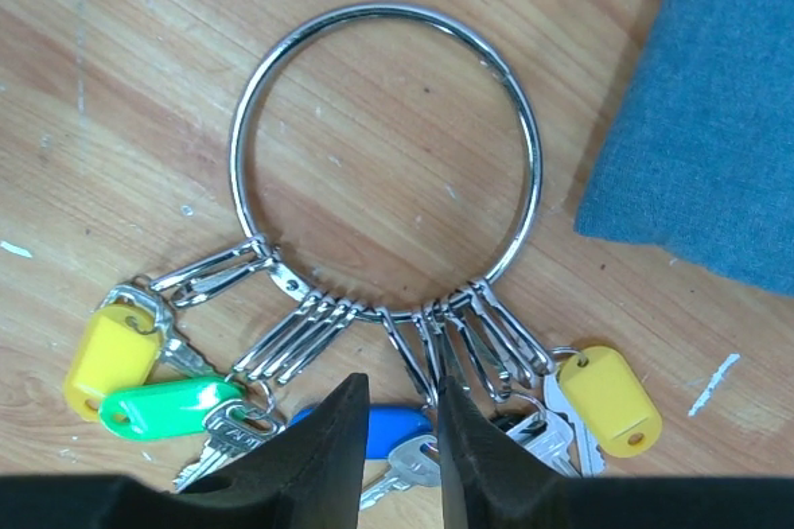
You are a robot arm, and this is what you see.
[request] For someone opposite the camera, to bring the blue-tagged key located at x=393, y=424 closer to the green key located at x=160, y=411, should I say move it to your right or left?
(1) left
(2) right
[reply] 2
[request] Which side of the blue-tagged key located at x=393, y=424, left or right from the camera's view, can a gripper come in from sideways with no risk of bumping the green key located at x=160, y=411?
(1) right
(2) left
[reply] 1
